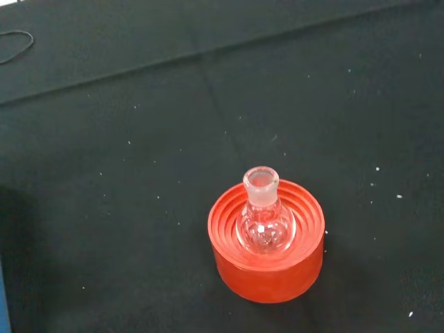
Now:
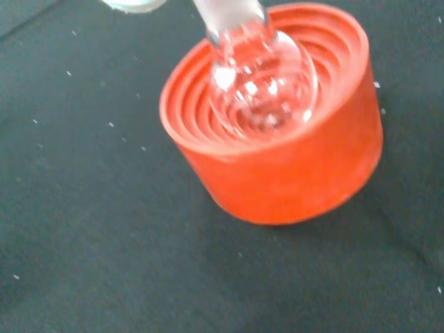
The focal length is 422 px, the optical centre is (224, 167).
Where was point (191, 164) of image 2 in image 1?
[217, 258]
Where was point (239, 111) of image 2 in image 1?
[251, 238]
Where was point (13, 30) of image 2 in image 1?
[83, 80]
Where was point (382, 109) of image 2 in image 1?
[325, 251]
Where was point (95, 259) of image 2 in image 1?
[139, 291]
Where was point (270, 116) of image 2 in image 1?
[266, 244]
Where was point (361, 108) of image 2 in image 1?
[313, 258]
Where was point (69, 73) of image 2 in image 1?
[129, 140]
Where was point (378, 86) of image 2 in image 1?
[326, 232]
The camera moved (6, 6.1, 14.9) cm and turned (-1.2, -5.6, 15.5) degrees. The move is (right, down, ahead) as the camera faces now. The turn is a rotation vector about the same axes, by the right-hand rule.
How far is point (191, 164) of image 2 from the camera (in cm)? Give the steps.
Match in image 1: (217, 258)
Lens distortion: small
Without the rotation = (217, 258) rotated by (1.2, 5.6, -15.5) degrees = (281, 242)
Parallax in x = 281 − 191 = 90 px
Pixels from centre = 281 − 224 = 57 px
Depth = (focal length × move right − pixels from centre × move ahead) ÷ parallax = (422 × 6 − 57 × 14.9) ÷ 90 = (2532 − 849.3) ÷ 90 = 1682.7 ÷ 90 = 18.7 cm
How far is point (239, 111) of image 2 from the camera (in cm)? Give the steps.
Match in image 1: (251, 238)
Lens distortion: small
Without the rotation = (251, 238) rotated by (1.2, 5.6, -15.5) degrees = (309, 214)
Parallax in y = 214 − 111 = 103 px
Pixels from centre = 214 − 167 = 47 px
Depth = (focal length × move down − pixels from centre × move ahead) ÷ parallax = (422 × 6.1 − 47 × 14.9) ÷ 103 = (2574.2 − 700.3) ÷ 103 = 1873.9 ÷ 103 = 18.2 cm
